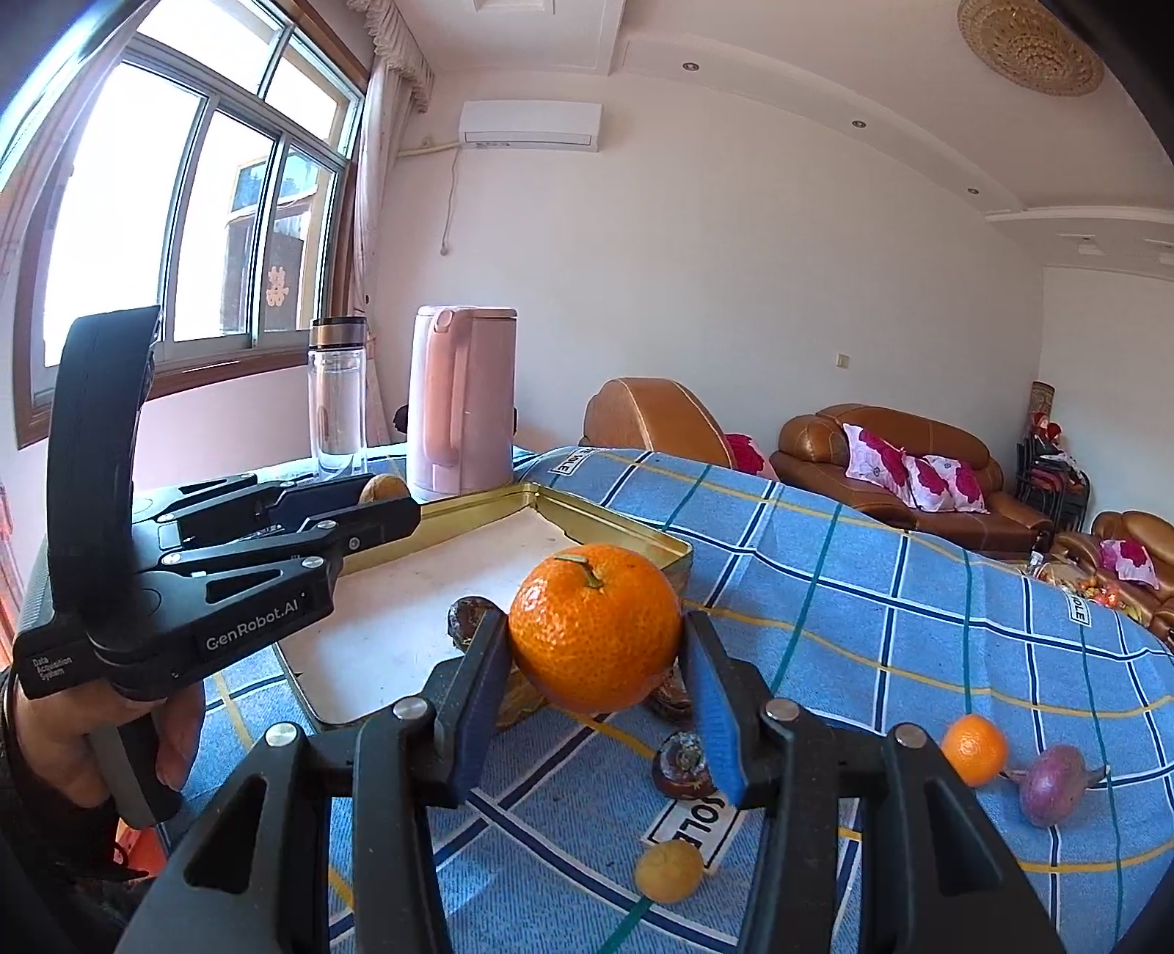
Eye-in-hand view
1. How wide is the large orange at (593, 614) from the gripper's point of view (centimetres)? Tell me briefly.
It's about 4.2 cm across.
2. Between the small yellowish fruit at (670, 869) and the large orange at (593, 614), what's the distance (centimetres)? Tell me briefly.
approx 11.9 cm
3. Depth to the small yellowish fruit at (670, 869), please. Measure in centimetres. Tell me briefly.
About 12.7 cm from the camera.
